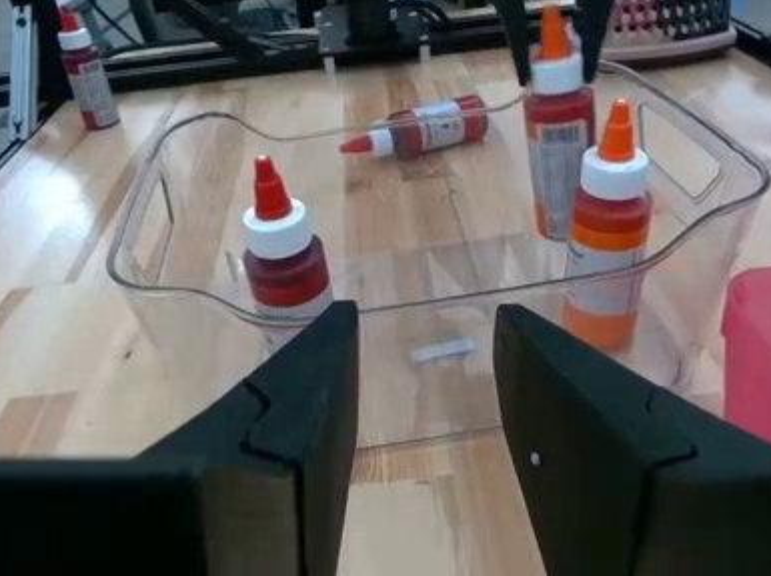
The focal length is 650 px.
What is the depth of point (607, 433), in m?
0.064
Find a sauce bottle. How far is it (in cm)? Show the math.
Location: (559, 103)
Edges: (559, 11), (559, 239)
Size in the image = 239 − 11 = 228 px
Actual size ≈ 11.6 cm
Distance from the camera = focal length × actual size / size in the image = 650 × 11.6 / 228 = 33.1 cm
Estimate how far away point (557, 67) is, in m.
0.306
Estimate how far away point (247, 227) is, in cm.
25.9
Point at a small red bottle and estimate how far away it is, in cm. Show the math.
Location: (289, 275)
Edges: (248, 249), (314, 232)
Size in the image = √((314 − 248)² + (249 − 232)²) = 68 px
Actual size ≈ 2.7 cm
Distance from the camera = focal length × actual size / size in the image = 650 × 2.7 / 68 = 25.8 cm
